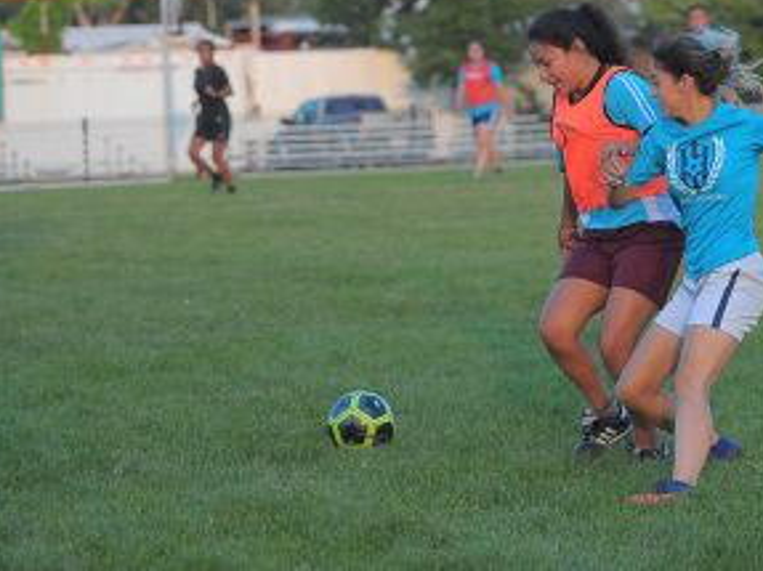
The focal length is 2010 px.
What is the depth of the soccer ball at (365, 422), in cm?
811.7
